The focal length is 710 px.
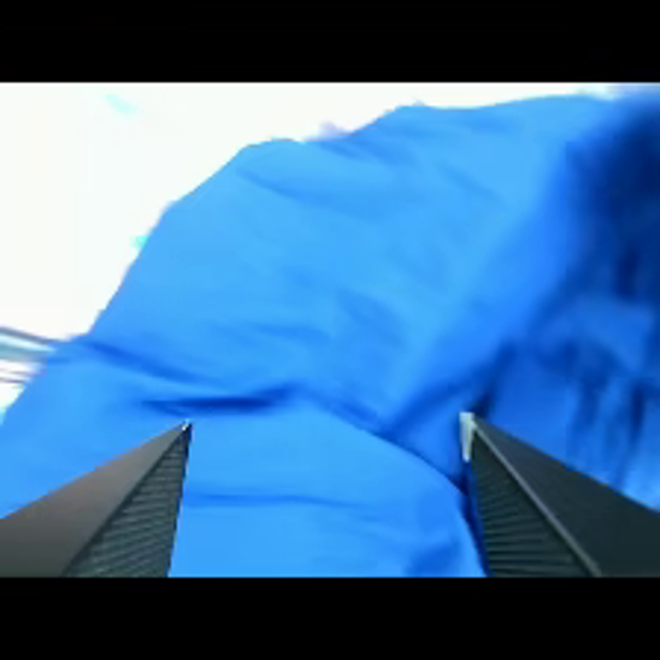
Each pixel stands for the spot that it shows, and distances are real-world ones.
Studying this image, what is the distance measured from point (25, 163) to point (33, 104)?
0.036 meters

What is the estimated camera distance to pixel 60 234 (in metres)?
0.423

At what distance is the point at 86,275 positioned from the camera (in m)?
0.425

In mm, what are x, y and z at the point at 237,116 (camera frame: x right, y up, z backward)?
(-47, 148, -466)

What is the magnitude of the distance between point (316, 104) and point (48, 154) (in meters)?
0.179

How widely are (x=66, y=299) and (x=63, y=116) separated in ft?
0.366

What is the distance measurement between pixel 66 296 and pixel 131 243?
0.050 meters

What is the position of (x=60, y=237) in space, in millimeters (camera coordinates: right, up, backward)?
(-148, 62, -423)

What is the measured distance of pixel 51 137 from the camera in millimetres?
425

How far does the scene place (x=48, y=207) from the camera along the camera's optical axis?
0.422 metres

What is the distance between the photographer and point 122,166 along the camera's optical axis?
0.438 metres

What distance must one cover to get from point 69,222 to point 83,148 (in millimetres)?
49

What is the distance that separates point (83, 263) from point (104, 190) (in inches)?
1.87

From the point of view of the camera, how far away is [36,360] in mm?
412

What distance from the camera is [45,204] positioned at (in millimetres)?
422

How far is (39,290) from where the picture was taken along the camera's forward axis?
417 millimetres

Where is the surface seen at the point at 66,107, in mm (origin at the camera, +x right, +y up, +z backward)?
(-147, 142, -429)

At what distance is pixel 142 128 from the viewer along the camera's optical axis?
44.6 cm
